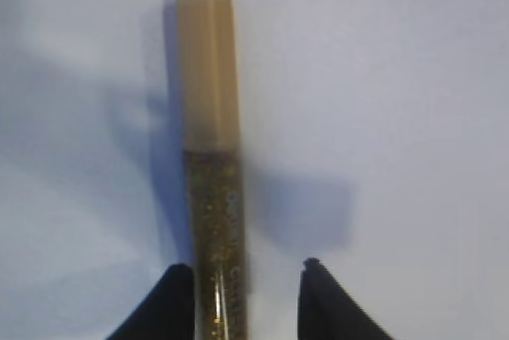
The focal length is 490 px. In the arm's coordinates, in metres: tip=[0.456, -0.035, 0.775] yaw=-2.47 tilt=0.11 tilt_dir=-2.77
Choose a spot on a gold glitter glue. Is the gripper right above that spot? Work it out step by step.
Gold glitter glue: at (216, 246)
Spot straight below the gripper: (246, 286)
Error right in the image ≈ -0.007 m
Error up in the image ≈ 0.012 m
Image right, in the arm's axes = (cos(yaw), sin(yaw)) = (cos(-2.47), sin(-2.47)) = (-0.783, -0.622)
Image up, in the arm's axes = (-sin(yaw), cos(yaw)) = (0.622, -0.783)
Move = error right × image right + error up × image up = -0.007 × (-0.783, -0.622) + 0.012 × (0.622, -0.783) = (0.013, -0.005) m
Target = tip + move = (0.456, -0.035) + (0.013, -0.005) = (0.469, -0.040) m
Length of the move = √(0.013² + (-0.005)²) = 0.014 m
Lined up (within 0.02 m)? 0.014 < 0.02, so yes
